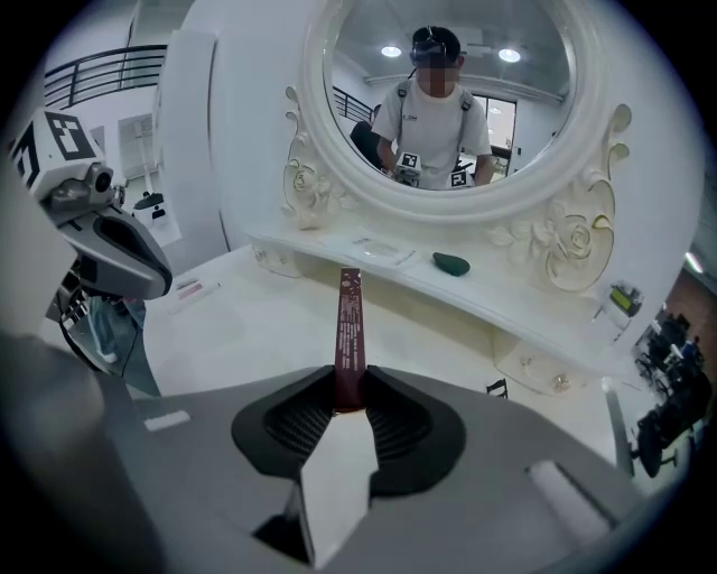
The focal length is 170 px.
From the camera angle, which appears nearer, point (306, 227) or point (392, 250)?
point (392, 250)

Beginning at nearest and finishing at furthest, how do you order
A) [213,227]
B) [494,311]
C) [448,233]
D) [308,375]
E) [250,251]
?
1. [308,375]
2. [494,311]
3. [448,233]
4. [250,251]
5. [213,227]

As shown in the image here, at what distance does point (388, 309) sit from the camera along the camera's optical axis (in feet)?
0.94

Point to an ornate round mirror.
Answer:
(454, 100)

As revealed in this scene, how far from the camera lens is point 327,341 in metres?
0.23

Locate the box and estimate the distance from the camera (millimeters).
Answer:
(351, 320), 127 millimeters

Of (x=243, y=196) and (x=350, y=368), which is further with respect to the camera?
(x=243, y=196)

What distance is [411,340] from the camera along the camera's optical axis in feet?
0.77

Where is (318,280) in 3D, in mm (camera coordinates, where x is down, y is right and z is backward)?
(-4, -78, -350)

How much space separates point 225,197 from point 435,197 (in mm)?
954

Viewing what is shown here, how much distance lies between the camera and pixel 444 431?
4.1cm

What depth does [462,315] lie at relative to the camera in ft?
0.91

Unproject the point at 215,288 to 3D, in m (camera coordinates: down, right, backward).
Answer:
(0.013, -0.299, -0.301)

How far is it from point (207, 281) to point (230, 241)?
29.13 inches

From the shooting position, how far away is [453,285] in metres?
0.19

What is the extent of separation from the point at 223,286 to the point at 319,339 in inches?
10.36

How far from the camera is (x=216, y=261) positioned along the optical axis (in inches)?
16.04

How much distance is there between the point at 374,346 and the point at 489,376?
0.17 metres

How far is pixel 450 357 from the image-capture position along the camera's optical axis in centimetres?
20.9
